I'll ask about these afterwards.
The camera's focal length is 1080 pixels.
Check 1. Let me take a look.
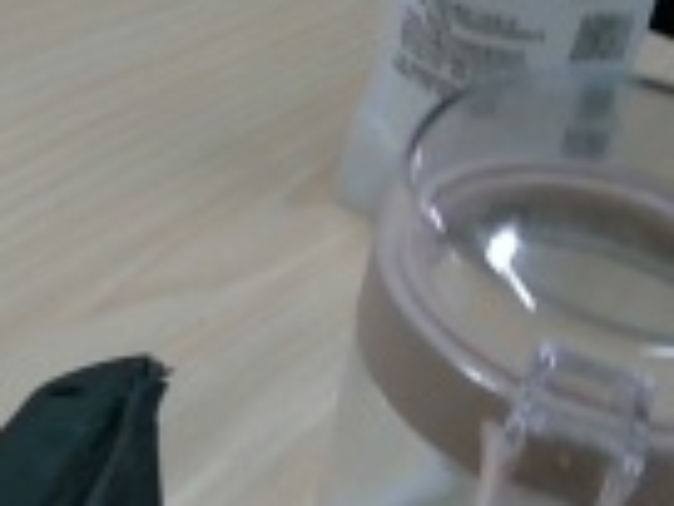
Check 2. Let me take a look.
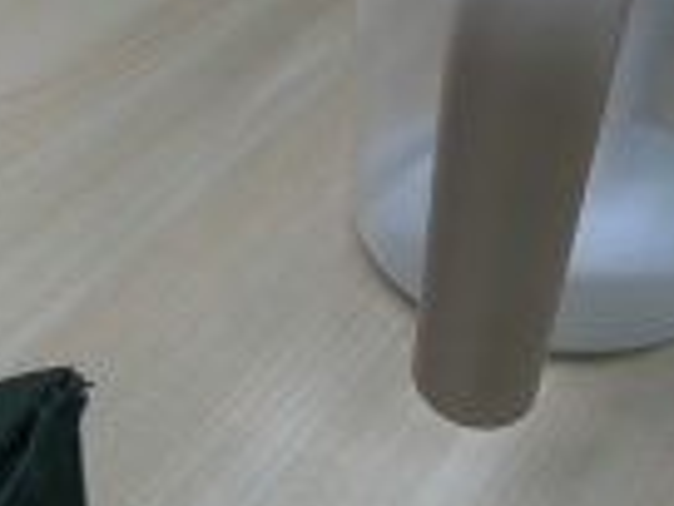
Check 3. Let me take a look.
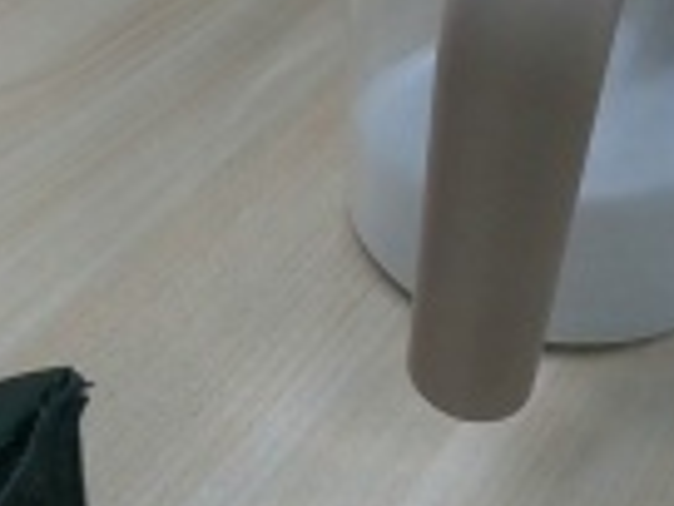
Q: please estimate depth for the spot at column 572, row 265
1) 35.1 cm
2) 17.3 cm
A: 2
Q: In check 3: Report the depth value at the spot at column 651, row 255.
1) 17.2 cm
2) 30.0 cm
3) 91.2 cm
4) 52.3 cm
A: 1
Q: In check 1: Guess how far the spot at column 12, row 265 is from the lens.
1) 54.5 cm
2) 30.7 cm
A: 2
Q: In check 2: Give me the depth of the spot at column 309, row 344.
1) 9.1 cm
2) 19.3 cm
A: 2
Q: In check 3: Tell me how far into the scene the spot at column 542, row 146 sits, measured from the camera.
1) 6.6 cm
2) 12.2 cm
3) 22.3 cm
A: 2
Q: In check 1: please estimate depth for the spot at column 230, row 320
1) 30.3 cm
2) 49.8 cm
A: 1
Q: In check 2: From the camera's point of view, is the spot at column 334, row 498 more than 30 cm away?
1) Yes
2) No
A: 2
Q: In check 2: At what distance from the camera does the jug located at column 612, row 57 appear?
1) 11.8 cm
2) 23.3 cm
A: 1
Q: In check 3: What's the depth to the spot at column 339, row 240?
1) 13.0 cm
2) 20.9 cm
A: 2
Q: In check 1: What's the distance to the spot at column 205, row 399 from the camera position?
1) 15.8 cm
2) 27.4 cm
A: 2
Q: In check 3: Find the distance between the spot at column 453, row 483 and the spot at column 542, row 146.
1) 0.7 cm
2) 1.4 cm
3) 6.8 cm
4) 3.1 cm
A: 3
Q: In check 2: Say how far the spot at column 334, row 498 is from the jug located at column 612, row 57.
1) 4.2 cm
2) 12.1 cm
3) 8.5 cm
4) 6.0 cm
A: 3
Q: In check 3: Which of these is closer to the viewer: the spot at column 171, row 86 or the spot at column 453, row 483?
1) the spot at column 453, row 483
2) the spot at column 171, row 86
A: 1
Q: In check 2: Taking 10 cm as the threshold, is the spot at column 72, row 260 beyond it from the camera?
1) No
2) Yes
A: 2
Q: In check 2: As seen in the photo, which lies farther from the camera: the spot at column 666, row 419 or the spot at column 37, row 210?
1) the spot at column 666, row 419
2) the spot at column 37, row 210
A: 2
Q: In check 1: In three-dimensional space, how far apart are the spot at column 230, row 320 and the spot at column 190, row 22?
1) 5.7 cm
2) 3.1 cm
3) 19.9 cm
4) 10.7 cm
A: 3
